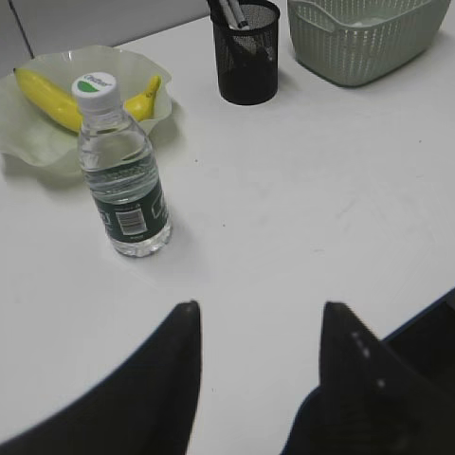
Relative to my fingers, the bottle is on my left.
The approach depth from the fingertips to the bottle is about 24.7cm.
